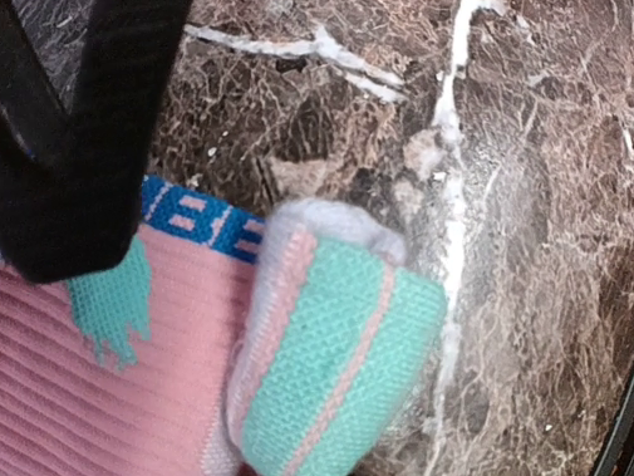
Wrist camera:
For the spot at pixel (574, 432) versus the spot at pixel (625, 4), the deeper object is the spot at pixel (625, 4).
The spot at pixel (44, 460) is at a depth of 8 cm.
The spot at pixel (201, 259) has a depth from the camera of 9 cm.
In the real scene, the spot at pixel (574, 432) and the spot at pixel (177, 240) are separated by 13 cm, point to point.
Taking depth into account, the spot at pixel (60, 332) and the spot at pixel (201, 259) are 4 cm apart.
